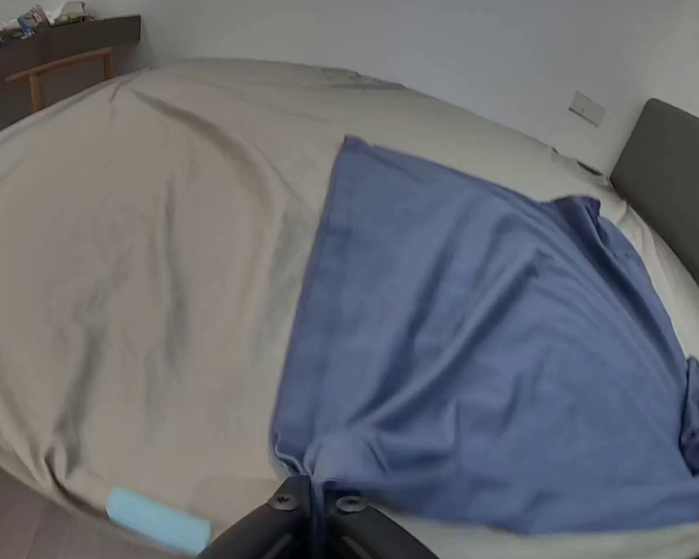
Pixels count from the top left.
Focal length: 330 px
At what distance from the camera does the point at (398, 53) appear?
116.3 cm

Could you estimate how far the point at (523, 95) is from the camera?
117.4 cm

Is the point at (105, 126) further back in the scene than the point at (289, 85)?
no

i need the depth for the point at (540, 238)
40.4 cm

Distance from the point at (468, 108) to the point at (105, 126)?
130.8 cm

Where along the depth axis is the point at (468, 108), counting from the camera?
126.1 cm

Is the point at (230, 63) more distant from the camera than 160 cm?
no

